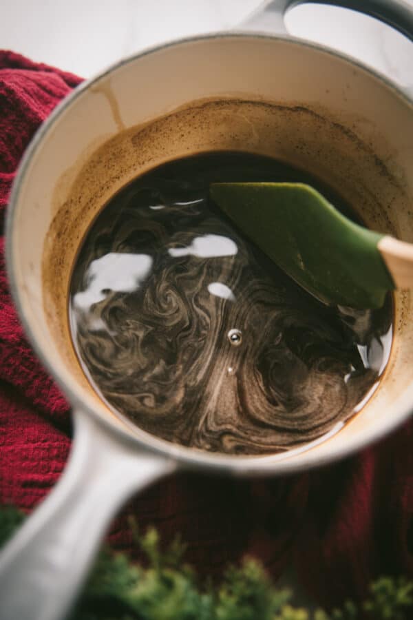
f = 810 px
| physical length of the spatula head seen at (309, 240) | 8 cm |
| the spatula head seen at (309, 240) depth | 34 cm |
